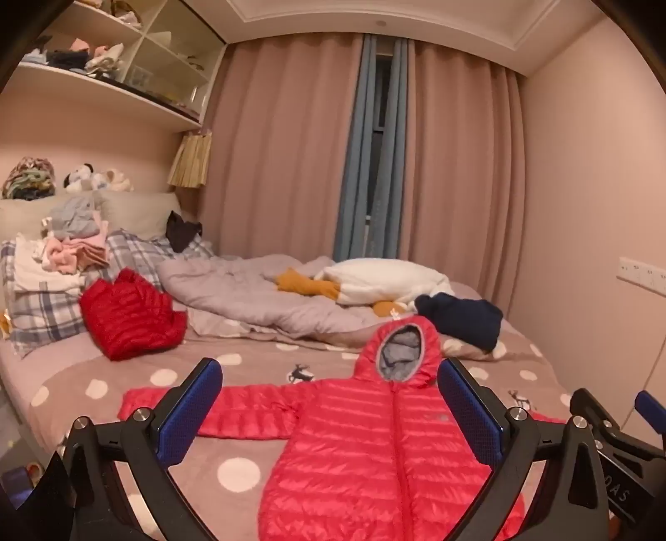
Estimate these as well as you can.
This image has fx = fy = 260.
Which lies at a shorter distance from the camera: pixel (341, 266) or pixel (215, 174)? pixel (341, 266)
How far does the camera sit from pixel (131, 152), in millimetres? 1037
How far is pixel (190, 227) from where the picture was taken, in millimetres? 1298
